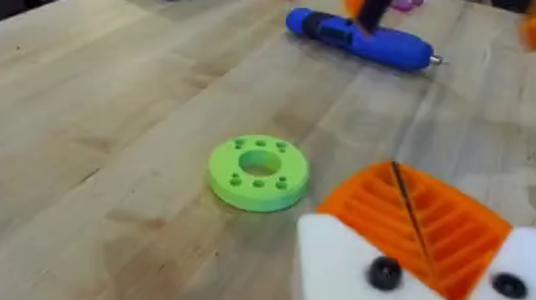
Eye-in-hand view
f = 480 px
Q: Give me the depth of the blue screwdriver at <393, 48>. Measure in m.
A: 0.621m
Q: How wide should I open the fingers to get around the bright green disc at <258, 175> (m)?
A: 0.085m
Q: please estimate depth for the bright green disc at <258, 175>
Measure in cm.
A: 43.3cm
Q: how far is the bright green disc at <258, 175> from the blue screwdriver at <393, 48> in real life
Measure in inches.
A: 11.7in
